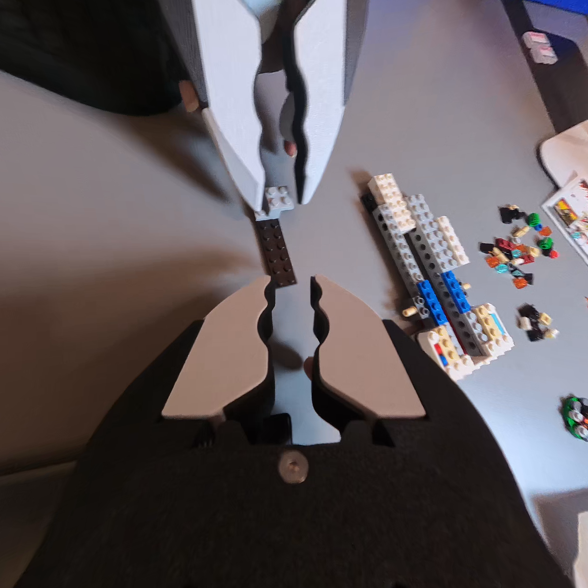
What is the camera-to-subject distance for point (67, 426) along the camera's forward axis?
4.70 inches

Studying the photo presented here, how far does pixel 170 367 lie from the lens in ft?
0.247

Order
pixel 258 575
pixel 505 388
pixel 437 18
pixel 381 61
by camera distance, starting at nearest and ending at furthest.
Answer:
1. pixel 258 575
2. pixel 505 388
3. pixel 381 61
4. pixel 437 18

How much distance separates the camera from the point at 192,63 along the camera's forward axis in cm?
10.5

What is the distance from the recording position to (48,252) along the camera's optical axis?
0.135 metres

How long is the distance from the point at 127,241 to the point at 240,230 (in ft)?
0.220

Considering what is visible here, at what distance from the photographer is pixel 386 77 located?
0.792 ft

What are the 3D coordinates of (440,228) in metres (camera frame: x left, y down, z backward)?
(-0.112, -0.050, -0.189)

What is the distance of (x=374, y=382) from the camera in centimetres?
7.1

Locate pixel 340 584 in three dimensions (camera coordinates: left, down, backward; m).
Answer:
(-0.007, 0.043, -0.037)

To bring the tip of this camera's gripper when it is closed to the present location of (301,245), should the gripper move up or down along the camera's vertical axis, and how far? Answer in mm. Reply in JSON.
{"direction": "up", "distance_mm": 26}

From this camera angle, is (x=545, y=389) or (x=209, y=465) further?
(x=545, y=389)

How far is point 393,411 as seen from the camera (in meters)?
0.064

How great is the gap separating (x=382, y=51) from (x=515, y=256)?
23.9cm

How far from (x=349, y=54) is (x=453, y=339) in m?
0.177

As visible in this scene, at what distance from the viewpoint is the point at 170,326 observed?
0.142 metres

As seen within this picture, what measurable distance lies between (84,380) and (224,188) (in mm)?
138

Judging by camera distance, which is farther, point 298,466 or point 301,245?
point 301,245

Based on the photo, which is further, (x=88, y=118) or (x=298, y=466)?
(x=88, y=118)

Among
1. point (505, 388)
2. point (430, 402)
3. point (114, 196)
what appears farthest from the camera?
point (505, 388)

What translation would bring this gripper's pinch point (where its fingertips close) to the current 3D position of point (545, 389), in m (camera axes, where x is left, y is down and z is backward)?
(-0.203, 0.085, -0.054)

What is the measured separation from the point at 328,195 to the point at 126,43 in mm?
160

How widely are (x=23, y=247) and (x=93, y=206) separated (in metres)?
0.040

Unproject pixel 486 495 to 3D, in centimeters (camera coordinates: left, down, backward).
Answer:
(-3.8, 4.0, -4.9)

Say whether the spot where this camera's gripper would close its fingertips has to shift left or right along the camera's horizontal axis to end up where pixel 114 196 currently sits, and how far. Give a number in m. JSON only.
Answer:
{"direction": "left", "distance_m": 0.109}

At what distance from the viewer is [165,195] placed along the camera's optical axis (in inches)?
6.26

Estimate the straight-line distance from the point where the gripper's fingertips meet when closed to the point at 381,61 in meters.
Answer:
0.260
